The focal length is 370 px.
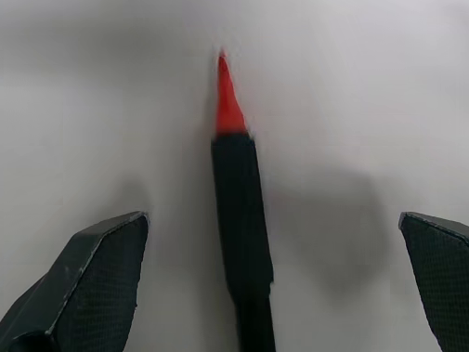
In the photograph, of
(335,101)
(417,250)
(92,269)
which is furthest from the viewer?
(335,101)

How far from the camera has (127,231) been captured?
3.37 inches

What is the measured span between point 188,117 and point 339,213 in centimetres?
5.3

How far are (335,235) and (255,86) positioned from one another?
2.05 inches

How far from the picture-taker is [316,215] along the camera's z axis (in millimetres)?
107

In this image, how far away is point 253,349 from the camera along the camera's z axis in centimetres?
9.5

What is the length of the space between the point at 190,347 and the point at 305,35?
104 millimetres

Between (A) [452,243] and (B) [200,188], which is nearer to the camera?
(A) [452,243]

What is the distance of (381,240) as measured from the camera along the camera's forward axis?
0.353ft

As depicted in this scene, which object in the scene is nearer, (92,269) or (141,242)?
(92,269)

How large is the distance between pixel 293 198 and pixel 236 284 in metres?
0.030

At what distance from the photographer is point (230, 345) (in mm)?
96

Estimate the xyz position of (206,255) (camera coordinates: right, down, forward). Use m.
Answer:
(-0.008, 0.022, 0.101)

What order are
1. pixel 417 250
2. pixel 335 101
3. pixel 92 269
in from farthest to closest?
pixel 335 101
pixel 417 250
pixel 92 269

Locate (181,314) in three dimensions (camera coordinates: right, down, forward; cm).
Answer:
(-1.4, 3.7, 9.6)

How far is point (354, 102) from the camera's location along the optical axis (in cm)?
12.1

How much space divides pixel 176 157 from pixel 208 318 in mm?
46

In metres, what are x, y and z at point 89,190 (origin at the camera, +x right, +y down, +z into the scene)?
(-0.041, 0.004, 0.103)

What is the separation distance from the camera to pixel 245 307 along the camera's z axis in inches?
3.86

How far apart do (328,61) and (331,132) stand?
0.026 metres

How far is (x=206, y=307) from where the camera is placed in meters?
0.098

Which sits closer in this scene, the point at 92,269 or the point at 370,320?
the point at 92,269

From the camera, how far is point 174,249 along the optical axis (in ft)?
0.329
